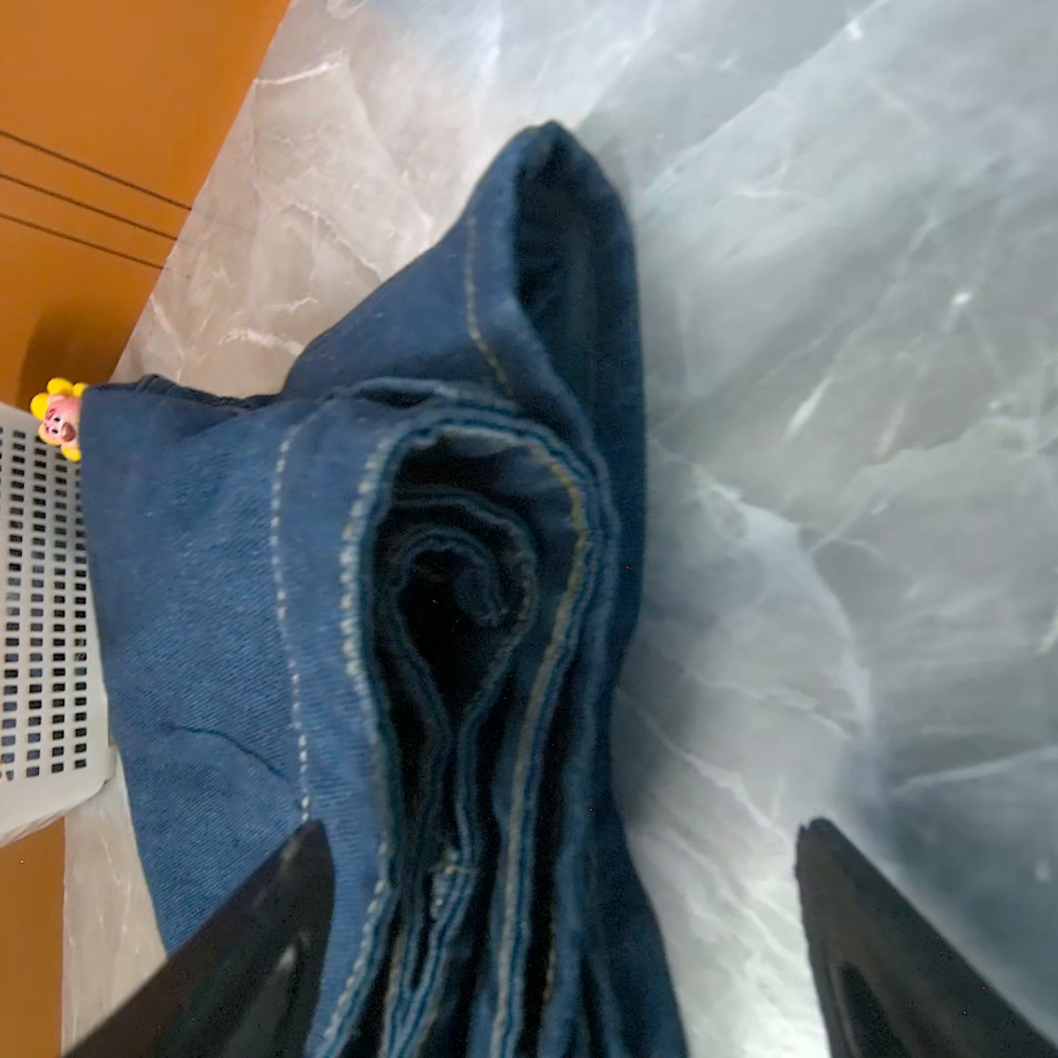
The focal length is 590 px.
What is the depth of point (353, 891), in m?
0.108
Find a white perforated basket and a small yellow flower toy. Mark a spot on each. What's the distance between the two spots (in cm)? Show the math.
White perforated basket: pixel (4, 674), depth: about 41.0 cm
Small yellow flower toy: pixel (57, 406), depth: about 42.8 cm
Gap across the image: about 17.8 cm
Depth gap = 42.8 - 41.0 = 1.8 cm
Distance = sqrt(gap across the image^2 + depth gap^2) = sqrt(17.8^2 + 1.8^2) = 17.9 cm
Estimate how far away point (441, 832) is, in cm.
11.4
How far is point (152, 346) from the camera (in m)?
0.453
